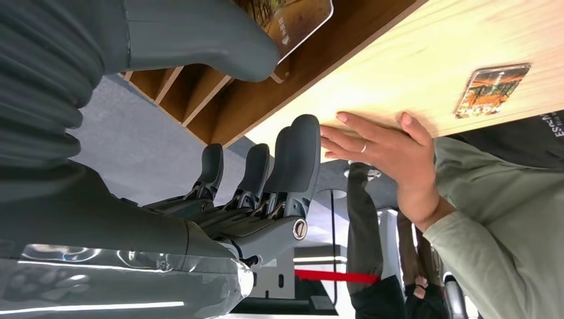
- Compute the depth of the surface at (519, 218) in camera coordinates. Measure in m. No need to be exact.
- 0.57 meters
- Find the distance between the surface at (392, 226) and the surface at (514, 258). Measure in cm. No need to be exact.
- 305 centimeters
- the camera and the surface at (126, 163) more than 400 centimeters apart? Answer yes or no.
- no
